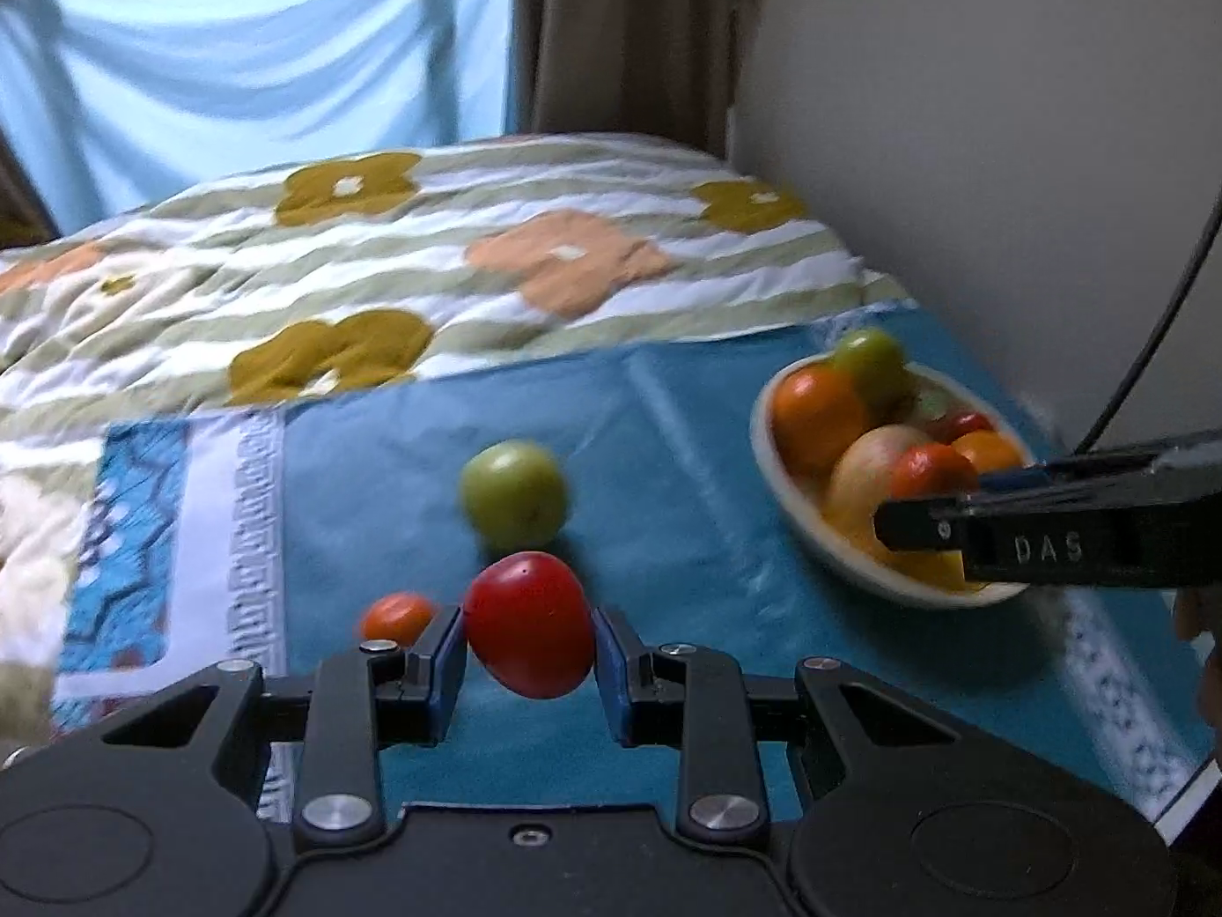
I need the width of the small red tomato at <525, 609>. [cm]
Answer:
2.7 cm
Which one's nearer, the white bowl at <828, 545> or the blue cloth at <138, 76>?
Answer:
the white bowl
